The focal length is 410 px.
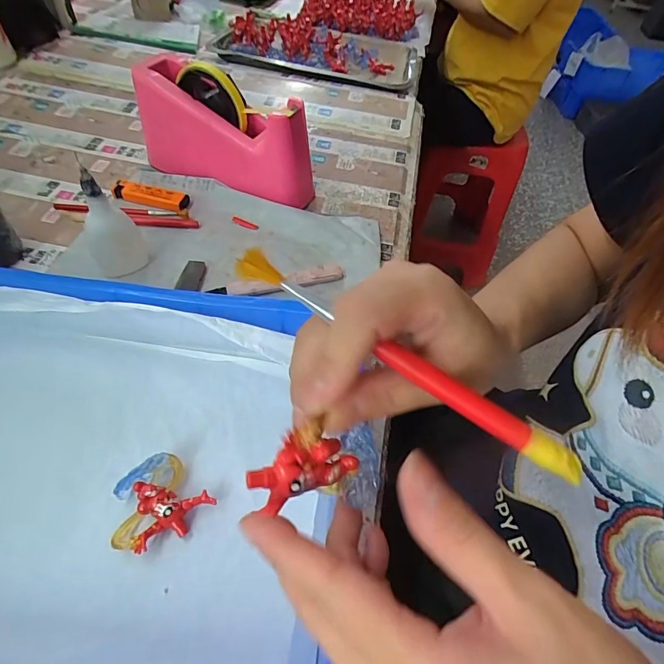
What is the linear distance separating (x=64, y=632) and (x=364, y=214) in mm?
430

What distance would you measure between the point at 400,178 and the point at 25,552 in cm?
50.5

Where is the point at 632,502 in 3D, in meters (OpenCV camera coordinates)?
(0.149, 0.084, 0.202)

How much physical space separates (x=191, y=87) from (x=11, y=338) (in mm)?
290

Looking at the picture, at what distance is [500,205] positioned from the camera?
1.32 meters

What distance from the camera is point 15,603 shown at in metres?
0.23

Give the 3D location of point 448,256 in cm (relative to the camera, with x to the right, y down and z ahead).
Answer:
(40.0, -26.1, 140.4)

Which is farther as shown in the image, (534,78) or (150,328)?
(534,78)

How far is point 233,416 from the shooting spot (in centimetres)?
30.6

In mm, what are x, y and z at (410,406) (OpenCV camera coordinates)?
(30, 28, 156)

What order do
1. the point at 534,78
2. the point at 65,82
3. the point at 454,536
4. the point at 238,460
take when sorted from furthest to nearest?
the point at 534,78, the point at 65,82, the point at 238,460, the point at 454,536

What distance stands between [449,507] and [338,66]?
2.508ft

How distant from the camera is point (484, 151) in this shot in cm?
114.6

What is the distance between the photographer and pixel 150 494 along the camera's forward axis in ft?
0.82

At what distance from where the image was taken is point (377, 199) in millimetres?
488

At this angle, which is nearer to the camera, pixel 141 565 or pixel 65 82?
pixel 141 565

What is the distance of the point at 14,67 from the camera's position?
567 millimetres

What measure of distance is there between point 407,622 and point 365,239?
365 millimetres

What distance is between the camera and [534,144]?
2279 mm

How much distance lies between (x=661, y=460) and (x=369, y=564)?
0.453 ft

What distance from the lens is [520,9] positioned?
85.8 centimetres

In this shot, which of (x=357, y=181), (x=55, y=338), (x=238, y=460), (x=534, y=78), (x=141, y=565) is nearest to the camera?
(x=141, y=565)

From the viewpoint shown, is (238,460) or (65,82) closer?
(238,460)
